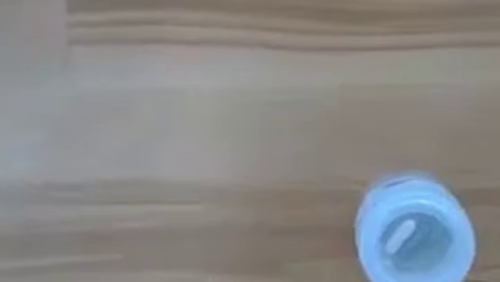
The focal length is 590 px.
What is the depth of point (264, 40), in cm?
21.7
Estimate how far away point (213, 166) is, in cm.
22.7
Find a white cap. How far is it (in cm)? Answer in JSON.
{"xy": [415, 226], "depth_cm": 16.3}
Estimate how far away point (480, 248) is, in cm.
21.9
